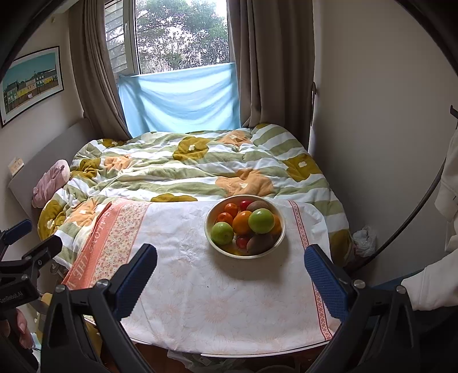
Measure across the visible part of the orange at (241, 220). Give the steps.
Physical size ≈ 5.6 cm
Opposite edges: (241, 235), (242, 211)
Apparent size = √((242 - 241)² + (235 - 211)²) = 24 px
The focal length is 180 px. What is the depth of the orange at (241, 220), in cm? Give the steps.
Depth = focal length · physical size / apparent size = 180 · 5.6 / 24 = 42.0 cm
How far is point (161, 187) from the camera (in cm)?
90.1
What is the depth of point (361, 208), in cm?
76.9
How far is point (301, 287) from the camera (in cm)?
32.0
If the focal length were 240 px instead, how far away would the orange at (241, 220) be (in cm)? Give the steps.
Depth = focal length · physical size / apparent size = 240 · 5.6 / 24 = 56.0 cm
